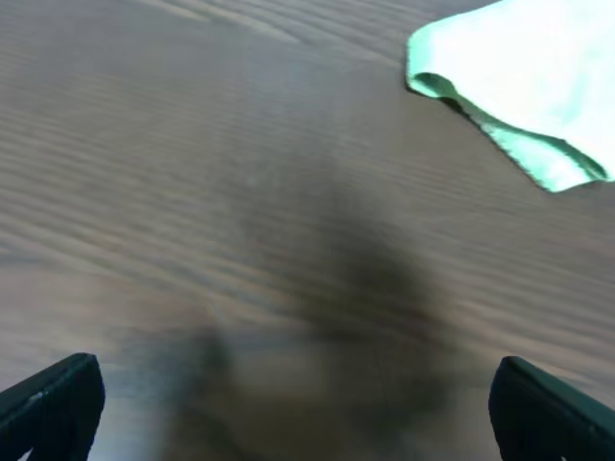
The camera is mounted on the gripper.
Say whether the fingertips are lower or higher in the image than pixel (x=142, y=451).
In the image, the fingertips appear higher than pixel (x=142, y=451).
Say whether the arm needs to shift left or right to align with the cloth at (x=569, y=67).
Hmm, right.
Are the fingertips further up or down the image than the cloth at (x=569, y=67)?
The fingertips are further down in the image.
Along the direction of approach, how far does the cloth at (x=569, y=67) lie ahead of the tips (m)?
Roughly 0.237 metres.
